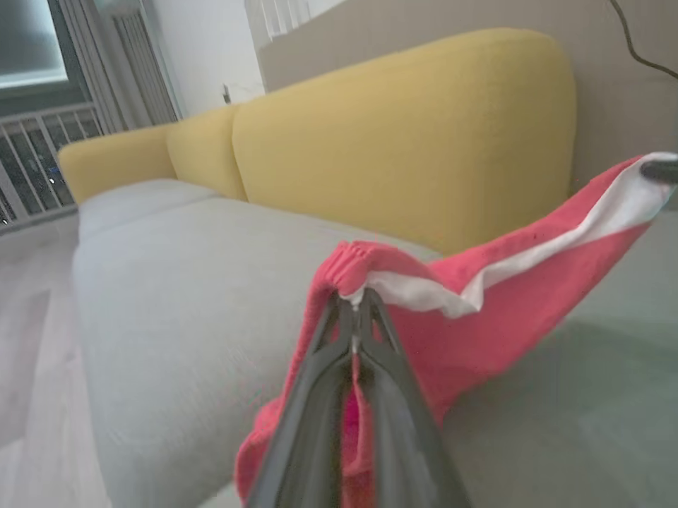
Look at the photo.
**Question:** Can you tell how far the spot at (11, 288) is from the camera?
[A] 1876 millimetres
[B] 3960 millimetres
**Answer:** [A]

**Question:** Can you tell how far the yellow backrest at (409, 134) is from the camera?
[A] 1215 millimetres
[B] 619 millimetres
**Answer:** [B]

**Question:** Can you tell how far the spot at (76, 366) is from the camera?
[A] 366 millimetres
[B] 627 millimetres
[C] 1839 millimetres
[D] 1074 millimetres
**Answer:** [D]

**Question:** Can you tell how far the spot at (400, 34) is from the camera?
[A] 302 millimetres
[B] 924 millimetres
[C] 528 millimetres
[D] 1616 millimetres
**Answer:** [B]

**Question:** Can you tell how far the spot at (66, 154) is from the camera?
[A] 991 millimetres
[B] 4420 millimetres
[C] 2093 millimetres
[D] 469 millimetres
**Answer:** [C]

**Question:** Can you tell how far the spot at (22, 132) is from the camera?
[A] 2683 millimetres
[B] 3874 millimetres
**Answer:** [A]

